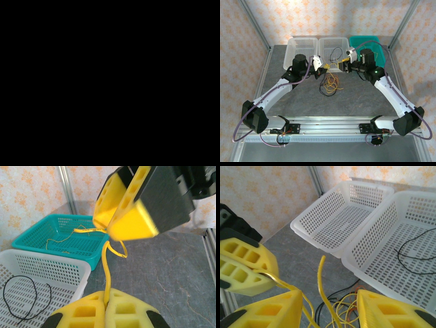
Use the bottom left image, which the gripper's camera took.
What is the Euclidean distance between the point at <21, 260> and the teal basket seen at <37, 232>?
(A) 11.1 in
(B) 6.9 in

B

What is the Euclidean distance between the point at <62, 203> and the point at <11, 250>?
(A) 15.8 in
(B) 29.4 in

A

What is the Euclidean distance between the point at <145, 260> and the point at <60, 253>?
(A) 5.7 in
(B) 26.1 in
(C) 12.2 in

C

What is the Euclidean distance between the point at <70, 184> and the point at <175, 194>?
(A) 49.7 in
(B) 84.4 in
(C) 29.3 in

C

